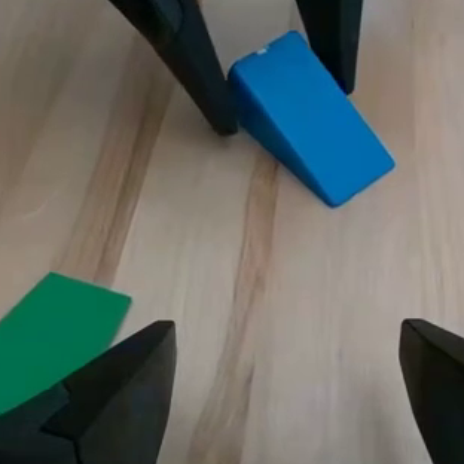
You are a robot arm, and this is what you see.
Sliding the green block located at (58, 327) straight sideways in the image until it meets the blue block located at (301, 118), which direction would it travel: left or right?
Right

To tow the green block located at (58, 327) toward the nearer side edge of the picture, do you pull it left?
Yes

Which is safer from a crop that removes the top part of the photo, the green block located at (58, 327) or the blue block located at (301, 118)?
The green block

